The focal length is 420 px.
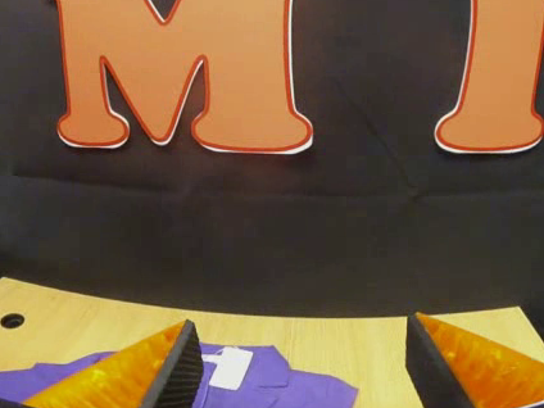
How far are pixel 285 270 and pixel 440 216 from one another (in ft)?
0.850

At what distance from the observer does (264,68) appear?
0.451 metres

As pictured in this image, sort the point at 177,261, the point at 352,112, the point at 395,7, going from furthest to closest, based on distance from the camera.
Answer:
the point at 177,261, the point at 352,112, the point at 395,7

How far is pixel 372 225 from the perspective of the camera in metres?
0.582

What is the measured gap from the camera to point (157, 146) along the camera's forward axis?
1.745 feet

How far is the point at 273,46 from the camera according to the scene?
434 mm

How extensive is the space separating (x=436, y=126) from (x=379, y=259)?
10.18 inches

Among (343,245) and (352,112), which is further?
(343,245)

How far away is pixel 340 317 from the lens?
2.391ft

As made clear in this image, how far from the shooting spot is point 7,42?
466mm

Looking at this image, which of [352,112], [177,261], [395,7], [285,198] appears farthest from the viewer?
[177,261]

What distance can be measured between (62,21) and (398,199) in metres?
0.531

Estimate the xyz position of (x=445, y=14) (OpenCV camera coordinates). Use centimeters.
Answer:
(19.7, -23.8, 39.1)

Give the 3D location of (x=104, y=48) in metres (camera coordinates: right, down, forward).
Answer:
(-0.214, -0.215, 0.453)

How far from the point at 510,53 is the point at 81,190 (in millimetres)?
639

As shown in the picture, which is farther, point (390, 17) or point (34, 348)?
point (34, 348)

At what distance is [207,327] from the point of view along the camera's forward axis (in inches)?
28.06

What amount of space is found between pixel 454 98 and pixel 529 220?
27.0 cm

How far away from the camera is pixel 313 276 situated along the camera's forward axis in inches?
26.02

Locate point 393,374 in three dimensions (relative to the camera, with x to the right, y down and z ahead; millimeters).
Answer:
(183, 307, 579)

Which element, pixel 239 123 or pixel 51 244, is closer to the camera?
pixel 239 123

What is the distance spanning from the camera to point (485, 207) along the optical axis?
54.5cm

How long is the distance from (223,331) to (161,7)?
59.2 centimetres
